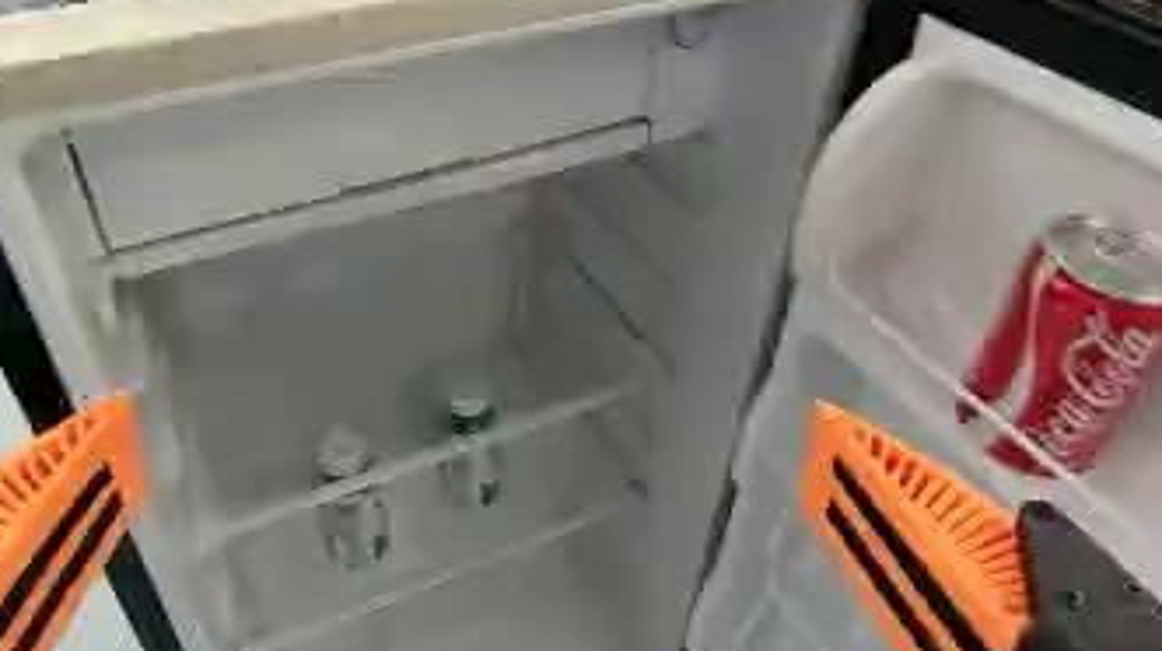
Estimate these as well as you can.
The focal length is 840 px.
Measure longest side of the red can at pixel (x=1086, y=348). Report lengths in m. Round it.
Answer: 0.11
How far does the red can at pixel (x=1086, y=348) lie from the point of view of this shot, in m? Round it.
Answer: 0.32
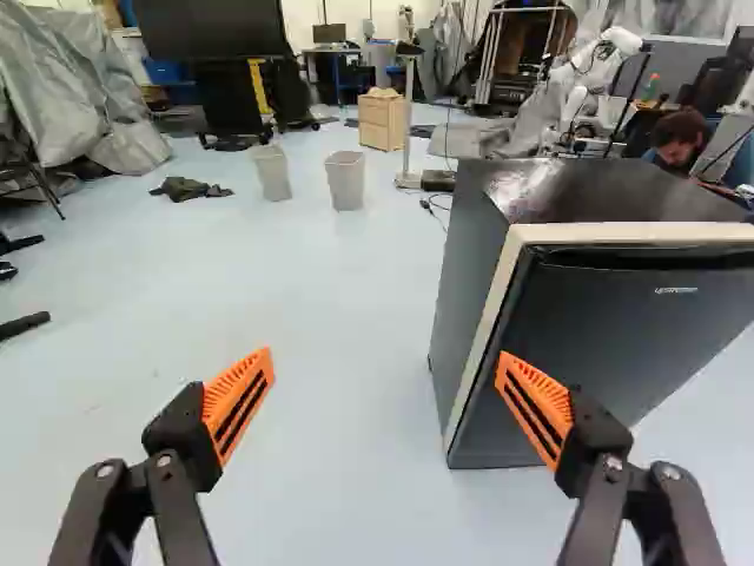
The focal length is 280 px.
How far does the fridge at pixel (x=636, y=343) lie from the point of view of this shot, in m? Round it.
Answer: 0.47
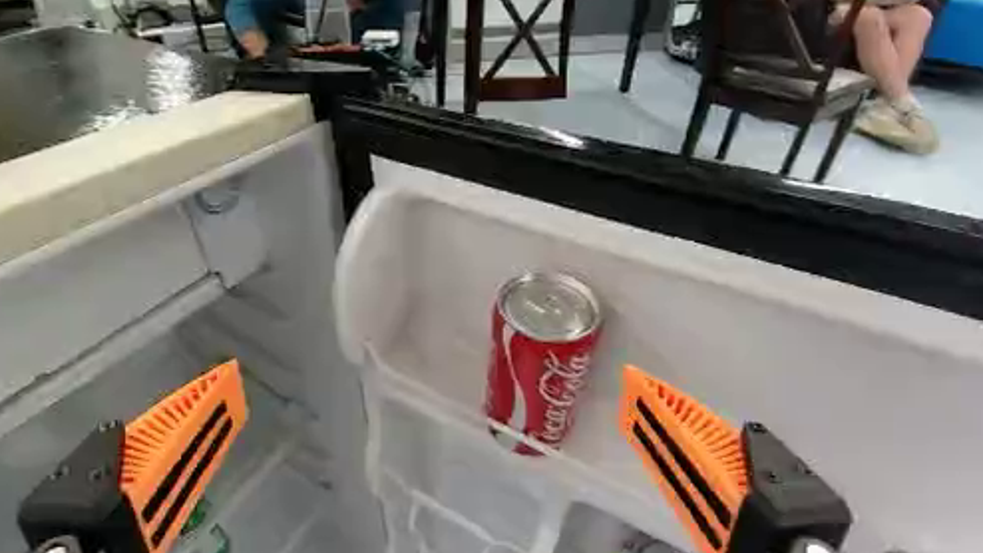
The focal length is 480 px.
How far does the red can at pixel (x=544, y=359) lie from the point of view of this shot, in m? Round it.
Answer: 0.24
